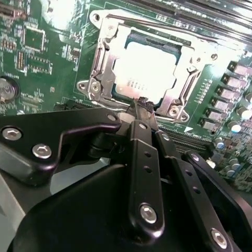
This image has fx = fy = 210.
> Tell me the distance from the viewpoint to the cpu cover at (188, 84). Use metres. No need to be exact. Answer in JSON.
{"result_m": 0.17}
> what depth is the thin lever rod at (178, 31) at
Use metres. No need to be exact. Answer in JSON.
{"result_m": 0.15}
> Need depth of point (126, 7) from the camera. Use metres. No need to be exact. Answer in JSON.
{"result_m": 0.15}
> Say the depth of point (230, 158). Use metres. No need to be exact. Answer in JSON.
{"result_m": 0.21}
